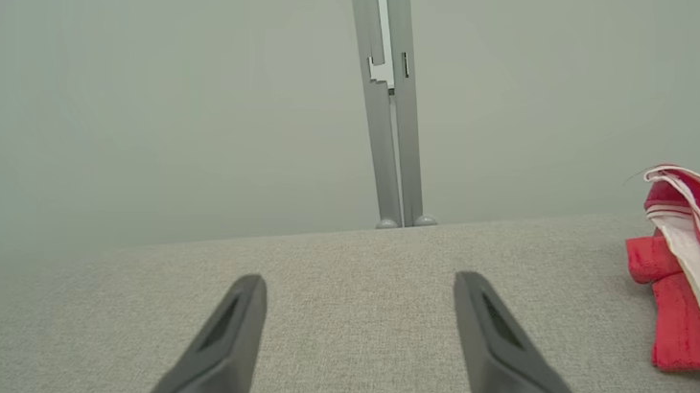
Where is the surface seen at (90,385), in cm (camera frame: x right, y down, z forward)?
(-18.4, 13.4, 31.8)

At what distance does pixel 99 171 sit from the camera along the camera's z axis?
838 millimetres

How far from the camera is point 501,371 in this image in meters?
0.078

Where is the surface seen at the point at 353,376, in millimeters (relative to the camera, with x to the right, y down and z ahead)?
(2, 115, 292)

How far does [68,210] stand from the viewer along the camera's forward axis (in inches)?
34.63

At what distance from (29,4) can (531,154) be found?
0.800 metres

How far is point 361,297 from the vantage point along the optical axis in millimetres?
372

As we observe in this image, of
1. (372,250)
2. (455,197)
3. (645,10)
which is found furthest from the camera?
(455,197)

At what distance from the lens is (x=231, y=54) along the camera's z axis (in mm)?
738

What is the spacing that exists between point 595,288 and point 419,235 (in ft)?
0.578

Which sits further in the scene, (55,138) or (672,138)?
(55,138)

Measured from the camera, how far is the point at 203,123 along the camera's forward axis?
78.4 centimetres

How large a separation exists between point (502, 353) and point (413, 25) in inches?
26.68

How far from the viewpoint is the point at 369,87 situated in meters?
0.738

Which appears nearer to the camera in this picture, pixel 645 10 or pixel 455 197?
pixel 645 10

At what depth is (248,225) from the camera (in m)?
0.846

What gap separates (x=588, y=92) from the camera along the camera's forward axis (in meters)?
0.695

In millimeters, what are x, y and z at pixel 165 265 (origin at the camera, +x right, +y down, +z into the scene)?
(-193, 72, 488)

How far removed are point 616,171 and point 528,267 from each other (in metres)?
0.441

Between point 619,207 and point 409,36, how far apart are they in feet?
1.372

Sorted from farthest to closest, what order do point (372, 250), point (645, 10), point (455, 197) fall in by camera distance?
point (455, 197) → point (645, 10) → point (372, 250)

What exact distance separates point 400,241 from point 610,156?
0.435 meters

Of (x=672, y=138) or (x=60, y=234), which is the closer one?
(x=672, y=138)
